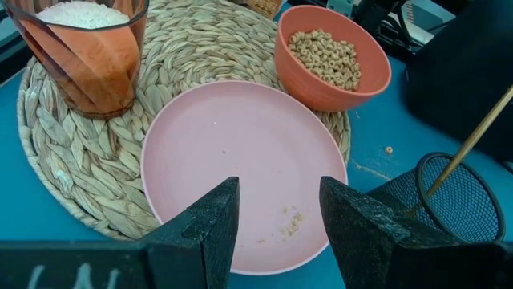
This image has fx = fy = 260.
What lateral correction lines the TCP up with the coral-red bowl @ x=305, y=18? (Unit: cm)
5.1 centimetres to the right
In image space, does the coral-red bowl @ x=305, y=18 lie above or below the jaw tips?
Above
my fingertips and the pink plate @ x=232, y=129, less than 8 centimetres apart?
No
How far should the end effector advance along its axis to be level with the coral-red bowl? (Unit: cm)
27.9 centimetres
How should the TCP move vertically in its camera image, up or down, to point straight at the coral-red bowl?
Up
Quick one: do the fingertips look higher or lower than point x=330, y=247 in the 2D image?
Higher
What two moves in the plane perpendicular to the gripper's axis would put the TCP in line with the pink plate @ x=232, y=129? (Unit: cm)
3.9 centimetres to the left; 2.4 centimetres down
